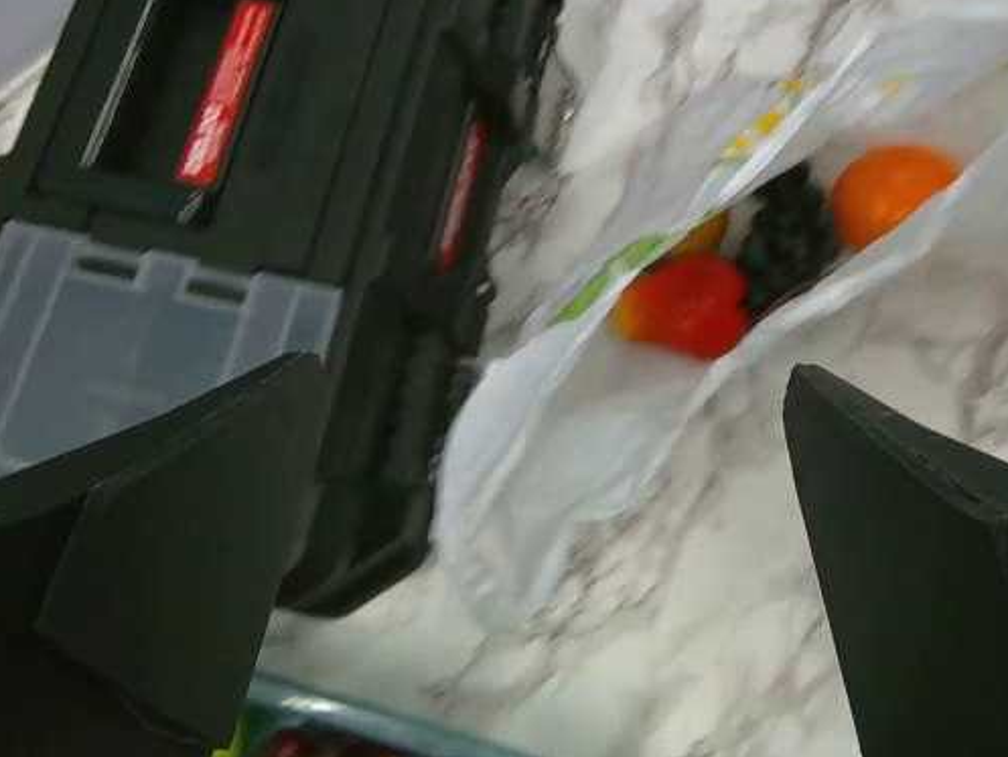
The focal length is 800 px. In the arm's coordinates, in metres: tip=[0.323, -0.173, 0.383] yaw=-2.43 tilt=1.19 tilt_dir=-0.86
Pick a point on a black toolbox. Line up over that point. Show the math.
Black toolbox: pixel (305, 74)
Going straight down, the gripper lands at: (563, 494)
Error right in the image ≈ -0.111 m
Error up in the image ≈ 0.164 m
Image right, in the arm's axes = (cos(yaw), sin(yaw)) = (cos(-2.43), sin(-2.43)) = (-0.757, -0.653)
Image up, in the arm's axes = (-sin(yaw), cos(yaw)) = (0.653, -0.757)
Move = error right × image right + error up × image up = -0.111 × (-0.757, -0.653) + 0.164 × (0.653, -0.757) = (0.191, -0.052) m
New position = tip + move = (0.323, -0.173) + (0.191, -0.052) = (0.514, -0.225) m
Length of the move = √(0.191² + (-0.052)²) = 0.198 m
Lined up before moving (within 0.02 m)? 0.198 ≥ 0.02, so no
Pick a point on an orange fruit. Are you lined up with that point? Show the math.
Orange fruit: pixel (891, 179)
Going straight down, the gripper lands at: (563, 494)
Error right in the image ≈ 0.207 m
Error up in the image ≈ 0.190 m
Image right, in the arm's axes = (cos(yaw), sin(yaw)) = (cos(-2.43), sin(-2.43)) = (-0.757, -0.653)
Image up, in the arm's axes = (-sin(yaw), cos(yaw)) = (0.653, -0.757)
Move = error right × image right + error up × image up = 0.207 × (-0.757, -0.653) + 0.190 × (0.653, -0.757) = (-0.033, -0.279) m
New position = tip + move = (0.323, -0.173) + (-0.033, -0.279) = (0.290, -0.452) m
Length of the move = √((-0.033)² + (-0.279)²) = 0.281 m
Lined up (within 0.02 m)? 0.281 ≥ 0.02, so no
